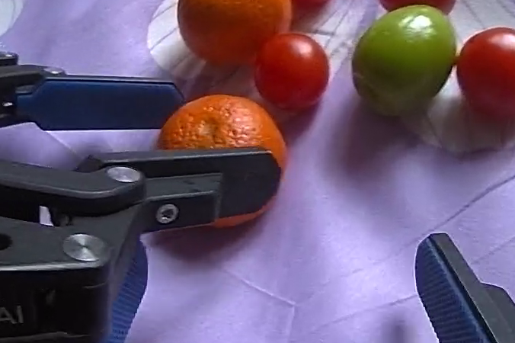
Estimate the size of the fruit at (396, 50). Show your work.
Physical span: about 3.1 cm
Edges: (371, 25), (437, 91)
Apparent span = sqrt((437 - 371)^2 + (91 - 25)^2) = 93 px
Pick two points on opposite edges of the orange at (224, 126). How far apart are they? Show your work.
Physical span: about 3.6 cm
Edges: (170, 116), (283, 138)
Apparent span = sqrt((283 - 170)^2 + (138 - 116)^2) = 115 px
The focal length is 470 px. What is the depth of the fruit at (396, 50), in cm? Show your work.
Depth = focal length * physical span / apparent span = 470 * 3.1 / 93 = 15.7 cm
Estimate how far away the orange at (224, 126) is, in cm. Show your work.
Depth = focal length * physical span / apparent span = 470 * 3.6 / 115 = 14.7 cm
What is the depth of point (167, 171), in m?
0.106
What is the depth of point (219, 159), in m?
0.115
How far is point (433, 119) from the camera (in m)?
0.159
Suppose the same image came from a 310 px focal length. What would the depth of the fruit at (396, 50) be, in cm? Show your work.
Depth = focal length * physical span / apparent span = 310 * 3.1 / 93 = 10.3 cm
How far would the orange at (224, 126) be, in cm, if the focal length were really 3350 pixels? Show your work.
Depth = focal length * physical span / apparent span = 3350 * 3.6 / 115 = 104.9 cm
